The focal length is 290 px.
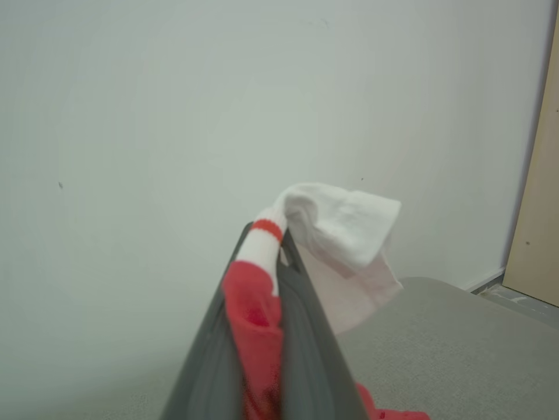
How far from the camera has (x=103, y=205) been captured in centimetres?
41.2

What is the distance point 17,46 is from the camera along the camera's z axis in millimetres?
322

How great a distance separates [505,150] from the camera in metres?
1.00

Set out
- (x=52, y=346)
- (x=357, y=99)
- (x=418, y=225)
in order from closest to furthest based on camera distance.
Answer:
(x=52, y=346) → (x=357, y=99) → (x=418, y=225)

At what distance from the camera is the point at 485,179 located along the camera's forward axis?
3.169 ft

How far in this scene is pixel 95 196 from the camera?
404mm

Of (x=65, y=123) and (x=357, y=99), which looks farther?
(x=357, y=99)

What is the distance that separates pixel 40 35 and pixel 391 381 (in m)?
0.62

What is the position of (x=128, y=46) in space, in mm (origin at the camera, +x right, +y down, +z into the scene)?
(-211, -230, 387)

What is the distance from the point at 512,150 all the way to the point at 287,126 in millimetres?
931

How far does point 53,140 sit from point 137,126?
0.11 metres

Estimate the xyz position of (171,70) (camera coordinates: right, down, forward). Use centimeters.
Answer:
(-16.3, -21.1, 42.3)

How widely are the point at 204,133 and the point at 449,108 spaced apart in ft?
2.21

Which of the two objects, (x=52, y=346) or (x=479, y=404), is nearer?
(x=479, y=404)

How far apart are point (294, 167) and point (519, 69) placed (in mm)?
897

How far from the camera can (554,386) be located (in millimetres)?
361

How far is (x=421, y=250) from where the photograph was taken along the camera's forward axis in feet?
2.82

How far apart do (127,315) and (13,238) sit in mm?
206

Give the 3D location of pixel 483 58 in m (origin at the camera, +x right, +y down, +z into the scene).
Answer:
(0.568, -0.424, 0.819)

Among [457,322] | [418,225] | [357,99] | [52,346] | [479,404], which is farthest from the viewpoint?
[418,225]

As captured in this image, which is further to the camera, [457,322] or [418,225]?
[418,225]

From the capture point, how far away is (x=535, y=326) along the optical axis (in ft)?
1.61

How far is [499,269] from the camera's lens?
3.913 ft
